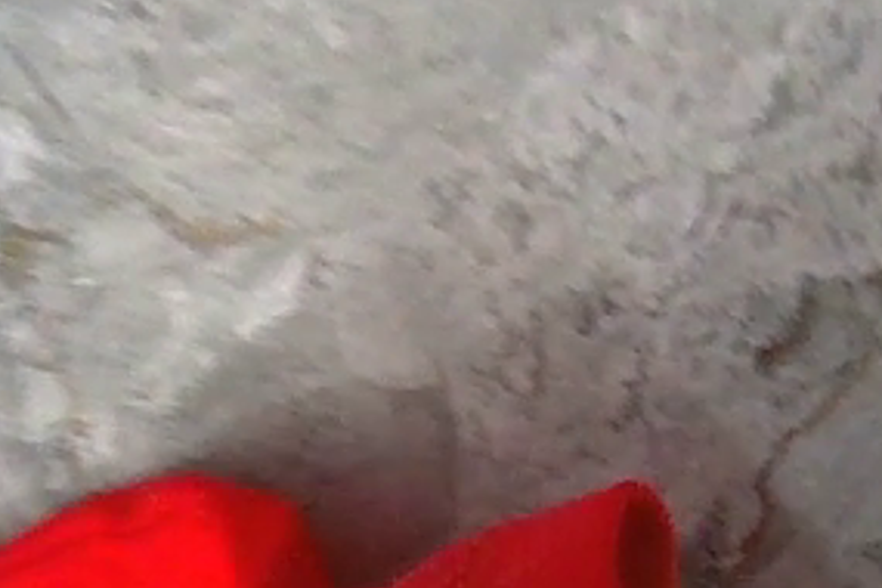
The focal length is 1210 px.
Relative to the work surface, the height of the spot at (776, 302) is 0.0 cm.
